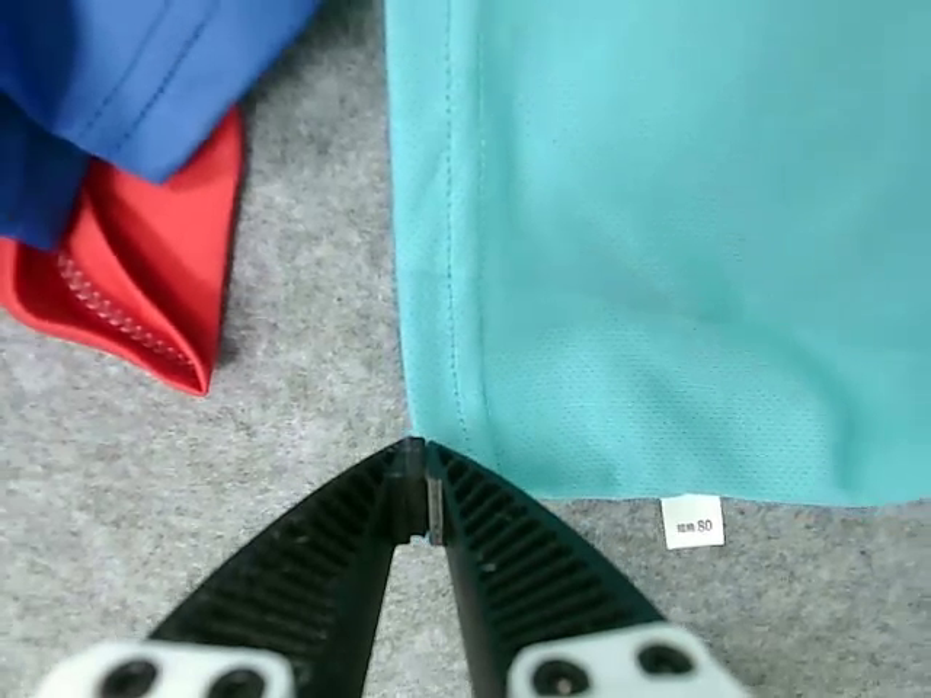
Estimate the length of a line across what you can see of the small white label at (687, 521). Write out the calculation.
Actual size ≈ 1.6 cm
Edge pixels: (664, 524), (722, 518)
Size in pixels = √((722 - 664)² + (524 - 518)²) = 58 px
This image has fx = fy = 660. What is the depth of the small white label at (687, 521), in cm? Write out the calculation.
Distance from the camera = focal length · actual size / size in pixels = 660 · 1.6 / 58 = 18.2 cm
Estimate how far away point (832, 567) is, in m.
0.191
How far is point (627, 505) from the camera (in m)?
0.182
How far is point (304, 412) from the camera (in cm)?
17.1
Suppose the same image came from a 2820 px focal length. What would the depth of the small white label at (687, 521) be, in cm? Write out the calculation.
Distance from the camera = focal length · actual size / size in pixels = 2820 · 1.6 / 58 = 77.8 cm
